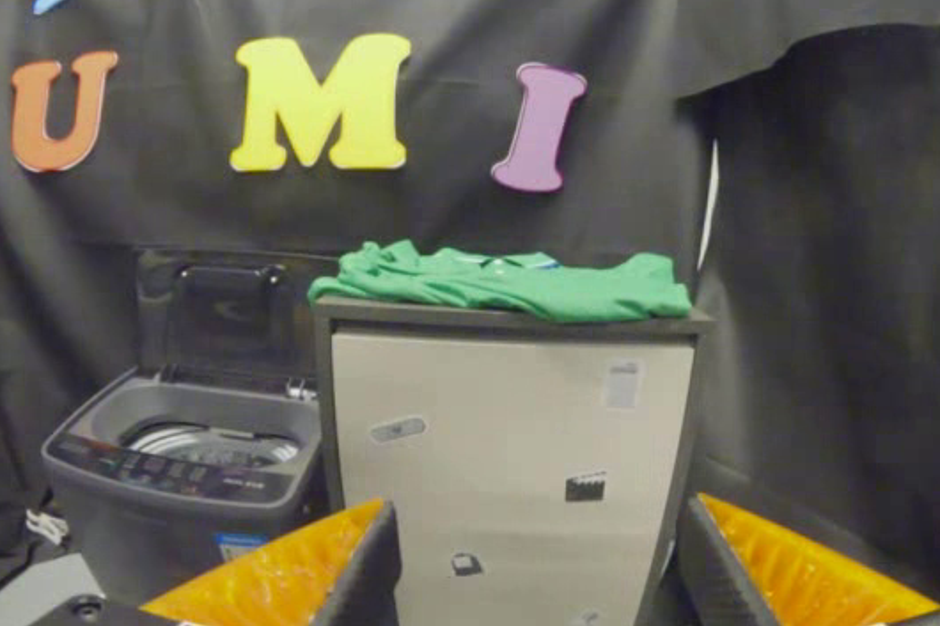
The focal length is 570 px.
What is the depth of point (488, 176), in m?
1.129
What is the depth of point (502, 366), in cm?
53.6
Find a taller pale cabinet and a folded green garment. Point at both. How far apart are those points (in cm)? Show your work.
Taller pale cabinet: pixel (509, 527), depth ≈ 57.9 cm
Folded green garment: pixel (504, 282), depth ≈ 54.5 cm
Offset in the image plane ≈ 31.0 cm
Depth offset = 57.9 − 54.5 = 3.4 cm
Distance = √(offset in the image plane² + depth offset²) = √(31.0² + 3.4²) = 31.2 cm
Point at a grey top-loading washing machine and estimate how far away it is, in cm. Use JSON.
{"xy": [185, 474], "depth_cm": 57.0}
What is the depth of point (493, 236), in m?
1.156
